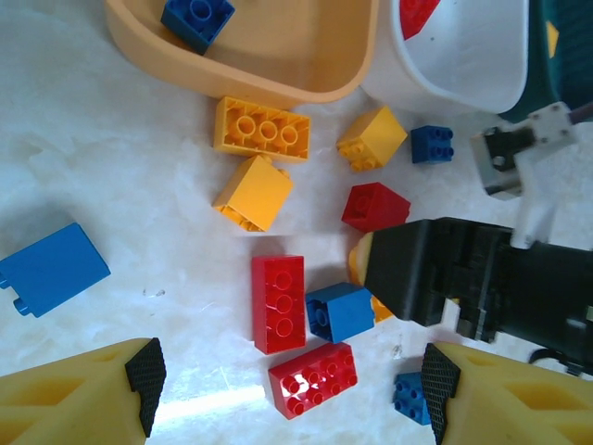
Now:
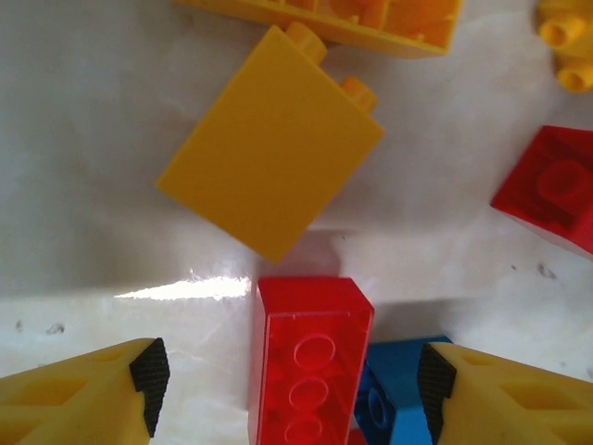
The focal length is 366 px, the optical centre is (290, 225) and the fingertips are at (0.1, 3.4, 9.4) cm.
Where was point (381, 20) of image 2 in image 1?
[285, 152]
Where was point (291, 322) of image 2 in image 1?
[272, 263]
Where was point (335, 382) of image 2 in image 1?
[294, 297]
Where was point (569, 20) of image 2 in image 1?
[346, 148]
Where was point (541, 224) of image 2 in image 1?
[358, 220]
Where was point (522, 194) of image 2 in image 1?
[350, 211]
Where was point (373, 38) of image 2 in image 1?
[284, 157]
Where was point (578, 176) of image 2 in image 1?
[365, 200]
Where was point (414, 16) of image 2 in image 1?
[296, 150]
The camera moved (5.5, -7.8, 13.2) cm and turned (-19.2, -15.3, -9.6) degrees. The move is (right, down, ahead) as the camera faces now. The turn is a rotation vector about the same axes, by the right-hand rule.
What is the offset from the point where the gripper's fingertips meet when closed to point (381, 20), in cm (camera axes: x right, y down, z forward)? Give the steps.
Match in image 1: (285, 152)
Lens distortion: small
With the camera's turn undone = (285, 152) rotated by (19.2, 15.3, 9.6) degrees = (418, 13)
Parallax in x = 418 - 381 = 37 px
Pixels from centre = 418 - 290 = 128 px
Depth = (focal length × move right - pixels from centre × move ahead) / parallax = (366 × 5.5 - 128 × 13.2) / 37 = (2013 - 1689.6) / 37 = 323.4 / 37 = 8.7 cm
Right of the camera = (x - centre x) × depth / focal length = (381 - 290) × 8.7 / 366 = 2.2 cm
Down from the camera = (y - centre y) × depth / focal length = (20 - 225) × 8.7 / 366 = -4.9 cm
Offset = (right, down, depth) - fingertips = (2.2, -4.9, 8.7) - (0.1, 3.4, 9.4) = (2.1, -8.3, -0.7) cm
Between the fingers? no
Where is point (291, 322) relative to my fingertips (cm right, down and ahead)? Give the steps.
Match in image 1: (272, 263)
Lens distortion: small
With the camera's turn undone = (272, 263) rotated by (19.2, 15.3, 9.6) degrees = (377, 143)
Parallax in y = 143 - 322 = -179 px
Pixels from centre = 143 - 225 = -82 px
Depth = (focal length × move down - pixels from centre × move ahead) / parallax = (366 × (-7.8) - (-82) × 13.2) / (-179) = (-2854.8 - (-1082.4)) / (-179) = -1772.4 / (-179) = 9.9 cm
Right of the camera = (x - centre x) × depth / focal length = (291 - 290) × 9.9 / 366 = 0.0 cm
Down from the camera = (y - centre y) × depth / focal length = (322 - 225) × 9.9 / 366 = 2.6 cm
Offset = (right, down, depth) - fingertips = (0.0, 2.6, 9.9) - (0.1, 3.4, 9.4) = (-0.1, -0.8, 0.5) cm
Between the fingers? maybe
